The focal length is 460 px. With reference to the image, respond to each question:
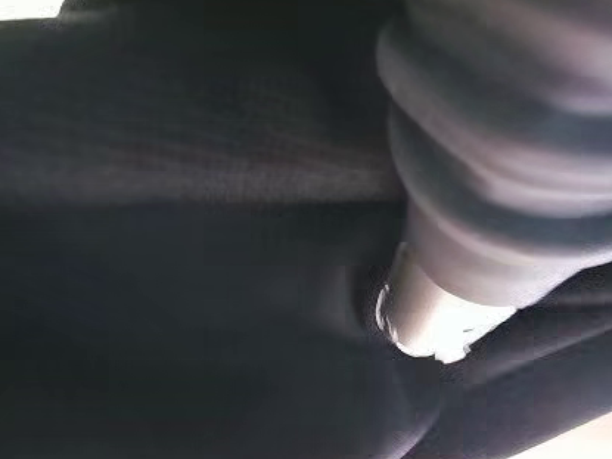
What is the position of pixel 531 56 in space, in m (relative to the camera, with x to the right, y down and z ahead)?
(0.022, -0.016, 0.046)

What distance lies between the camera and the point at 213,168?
0.265 ft

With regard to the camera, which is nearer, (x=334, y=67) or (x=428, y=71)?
(x=428, y=71)

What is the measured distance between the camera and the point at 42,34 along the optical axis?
0.07 metres

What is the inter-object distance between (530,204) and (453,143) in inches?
0.46

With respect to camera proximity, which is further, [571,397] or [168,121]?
[571,397]

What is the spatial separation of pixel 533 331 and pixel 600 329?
0.53 inches

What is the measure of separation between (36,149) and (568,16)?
75mm

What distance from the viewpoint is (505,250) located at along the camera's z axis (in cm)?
6.0

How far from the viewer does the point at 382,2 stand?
7.2 centimetres

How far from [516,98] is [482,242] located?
2.0 cm

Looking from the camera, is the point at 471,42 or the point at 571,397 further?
the point at 571,397

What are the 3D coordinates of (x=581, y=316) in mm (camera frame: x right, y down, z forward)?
(55, 17, 90)

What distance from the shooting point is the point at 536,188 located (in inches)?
2.10

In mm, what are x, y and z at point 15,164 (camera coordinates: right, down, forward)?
(-47, -10, 78)

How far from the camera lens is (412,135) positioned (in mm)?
63

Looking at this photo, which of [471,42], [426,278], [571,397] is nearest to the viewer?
[471,42]

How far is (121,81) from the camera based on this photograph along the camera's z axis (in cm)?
7.6

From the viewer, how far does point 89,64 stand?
0.07 metres

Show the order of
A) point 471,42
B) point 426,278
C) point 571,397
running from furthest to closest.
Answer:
point 571,397 > point 426,278 > point 471,42

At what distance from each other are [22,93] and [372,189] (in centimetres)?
5.7

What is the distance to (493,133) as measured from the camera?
2.03 inches
